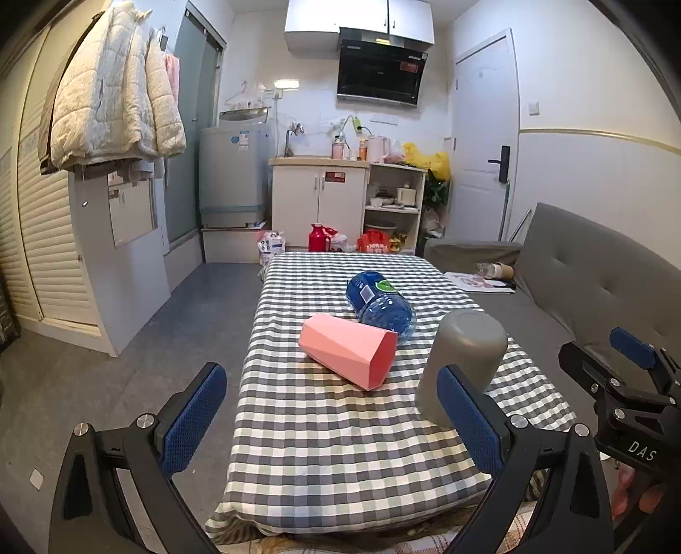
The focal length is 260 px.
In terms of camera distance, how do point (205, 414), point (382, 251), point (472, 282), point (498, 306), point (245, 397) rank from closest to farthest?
1. point (205, 414)
2. point (245, 397)
3. point (498, 306)
4. point (472, 282)
5. point (382, 251)

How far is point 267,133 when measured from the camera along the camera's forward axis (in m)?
1.83

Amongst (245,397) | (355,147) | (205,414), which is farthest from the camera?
(355,147)

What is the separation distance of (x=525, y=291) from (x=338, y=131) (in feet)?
6.36

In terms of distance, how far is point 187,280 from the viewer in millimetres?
1663

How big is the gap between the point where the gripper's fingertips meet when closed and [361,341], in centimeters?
12.3

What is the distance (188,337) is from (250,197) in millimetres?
1142

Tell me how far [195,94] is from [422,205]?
212.6cm

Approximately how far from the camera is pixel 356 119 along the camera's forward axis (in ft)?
6.44

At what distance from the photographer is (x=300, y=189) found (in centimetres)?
186.5

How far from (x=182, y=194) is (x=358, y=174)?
1299 millimetres

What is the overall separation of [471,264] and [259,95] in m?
2.21

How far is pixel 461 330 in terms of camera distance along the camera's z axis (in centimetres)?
19.7

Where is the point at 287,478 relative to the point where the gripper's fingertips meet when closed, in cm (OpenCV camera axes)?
(-3.5, 11.5, 3.8)

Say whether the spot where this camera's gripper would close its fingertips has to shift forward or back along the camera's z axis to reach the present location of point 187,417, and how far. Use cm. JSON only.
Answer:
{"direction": "back", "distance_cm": 5.9}

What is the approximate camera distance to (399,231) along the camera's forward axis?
7.321 ft

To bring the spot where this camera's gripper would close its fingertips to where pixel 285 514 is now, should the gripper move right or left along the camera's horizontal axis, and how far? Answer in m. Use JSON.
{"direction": "left", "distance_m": 0.034}

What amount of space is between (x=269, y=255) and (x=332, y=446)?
5.977 ft

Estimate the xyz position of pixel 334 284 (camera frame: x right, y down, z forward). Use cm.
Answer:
(0.7, -1.2, 49.4)

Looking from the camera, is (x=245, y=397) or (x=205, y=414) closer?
(x=205, y=414)

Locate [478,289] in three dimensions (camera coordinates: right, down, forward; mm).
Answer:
(630, -7, 995)

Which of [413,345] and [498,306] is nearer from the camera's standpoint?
[413,345]

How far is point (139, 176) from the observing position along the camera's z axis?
918mm

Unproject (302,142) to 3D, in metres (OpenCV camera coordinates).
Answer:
(-0.249, -1.313, 2.040)

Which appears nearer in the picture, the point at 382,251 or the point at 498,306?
the point at 498,306

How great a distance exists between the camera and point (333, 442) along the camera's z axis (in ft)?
0.68

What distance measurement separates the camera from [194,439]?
0.236 feet
